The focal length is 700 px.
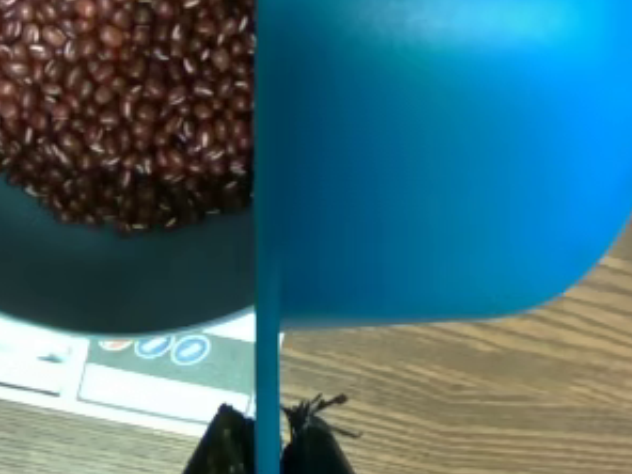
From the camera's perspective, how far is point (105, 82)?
0.697 feet

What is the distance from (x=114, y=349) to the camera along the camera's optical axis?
0.270 meters

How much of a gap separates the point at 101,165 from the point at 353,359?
0.143m

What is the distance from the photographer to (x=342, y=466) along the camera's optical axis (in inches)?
3.04

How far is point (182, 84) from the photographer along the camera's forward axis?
8.49 inches

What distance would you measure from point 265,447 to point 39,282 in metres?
0.141

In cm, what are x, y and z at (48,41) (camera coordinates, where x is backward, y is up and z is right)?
(-21.1, 6.1, -8.4)

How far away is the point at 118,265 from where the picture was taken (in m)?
0.217

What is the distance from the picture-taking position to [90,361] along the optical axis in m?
0.270

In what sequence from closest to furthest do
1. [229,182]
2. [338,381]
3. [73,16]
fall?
[73,16]
[229,182]
[338,381]

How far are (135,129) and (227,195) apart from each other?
0.124ft

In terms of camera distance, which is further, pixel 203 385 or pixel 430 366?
pixel 430 366

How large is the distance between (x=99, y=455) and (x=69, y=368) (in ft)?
0.160

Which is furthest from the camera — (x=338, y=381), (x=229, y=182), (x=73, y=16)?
(x=338, y=381)

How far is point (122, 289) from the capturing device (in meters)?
0.205

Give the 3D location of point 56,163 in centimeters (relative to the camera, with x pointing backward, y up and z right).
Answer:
(-21.9, 2.4, -8.4)

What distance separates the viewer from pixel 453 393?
0.319 meters

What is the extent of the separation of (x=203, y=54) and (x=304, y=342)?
138 millimetres

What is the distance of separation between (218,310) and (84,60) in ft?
0.298

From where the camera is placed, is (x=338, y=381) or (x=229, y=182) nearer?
(x=229, y=182)

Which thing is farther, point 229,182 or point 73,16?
point 229,182

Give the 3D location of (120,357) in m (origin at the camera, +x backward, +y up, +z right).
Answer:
(-0.271, -0.047, -0.077)

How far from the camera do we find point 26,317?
0.181m
